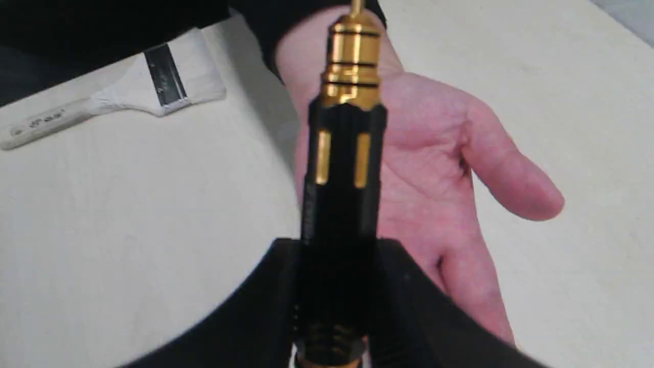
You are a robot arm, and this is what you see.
Let me know the depth of the surface at [442, 28]. Reply in plain English.

The surface at [442, 28] sits about 498 millimeters away.

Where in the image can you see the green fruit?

There isn't a green fruit in this view.

If I'm looking through this camera, how far away is the paintbrush seen at [127, 94]? Reply in plain English.

Approximately 491 millimeters.

